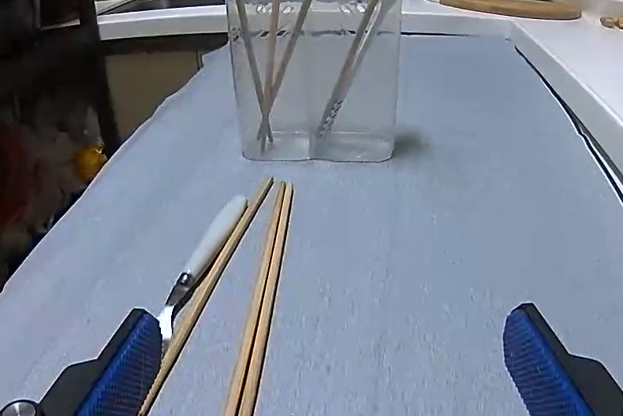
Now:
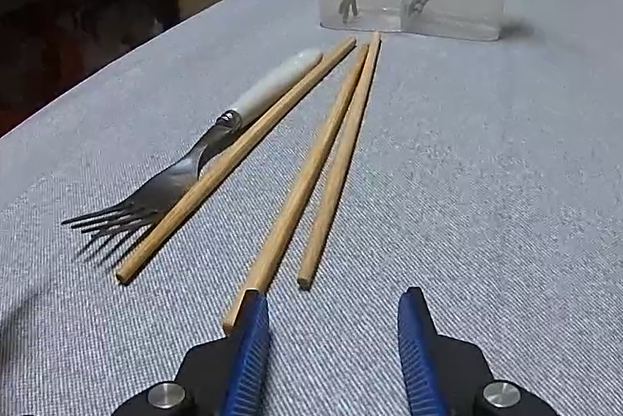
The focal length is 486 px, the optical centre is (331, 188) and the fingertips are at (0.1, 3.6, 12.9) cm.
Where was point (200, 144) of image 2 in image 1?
[168, 303]
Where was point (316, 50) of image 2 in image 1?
[241, 196]
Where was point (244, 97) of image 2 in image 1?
[193, 257]
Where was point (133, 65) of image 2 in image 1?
[93, 208]
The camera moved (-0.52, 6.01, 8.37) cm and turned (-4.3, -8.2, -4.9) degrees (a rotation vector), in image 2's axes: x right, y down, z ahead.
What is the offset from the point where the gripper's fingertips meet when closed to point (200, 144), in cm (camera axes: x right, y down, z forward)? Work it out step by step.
Match in image 1: (168, 303)
Lens distortion: too large to triangulate
Estimated depth ≈ 21.0 cm
Right of the camera ≈ -5.8 cm
Down from the camera ≈ -2.0 cm
From the fingertips = (right, down, depth) - fingertips = (-5.8, -2.0, 21.0) - (0.1, 3.6, 12.9) = (-5.9, -5.6, 8.1) cm
If I closed now, would that point be between the fingertips? no
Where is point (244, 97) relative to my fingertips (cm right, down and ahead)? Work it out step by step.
Match in image 1: (193, 257)
Lens distortion: small
Corrected for the turn = (193, 257) rotated by (4.3, 8.2, 4.9) degrees = (263, 210)
Shift in y = 210 - 97 = 113 px
Pixels from centre = 210 - 188 = 22 px
Depth = (focal length · move down - pixels from centre · move ahead) / shift = (486 · 6.01 - 22 · 8.37) / 113 = (2920.86 - 184.14) / 113 = 2736.72 / 113 = 24.2 cm
Right of the camera = (x - centre x) · depth / focal length = (244 - 331) · 24.2 / 486 = -4.3 cm
Down from the camera = (y - centre y) · depth / focal length = (97 - 188) · 24.2 / 486 = -4.5 cm
From the fingertips = (right, down, depth) - fingertips = (-4.3, -4.5, 24.2) - (0.1, 3.6, 12.9) = (-4.4, -8.1, 11.3) cm
If I closed now, would that point be between the fingertips? no
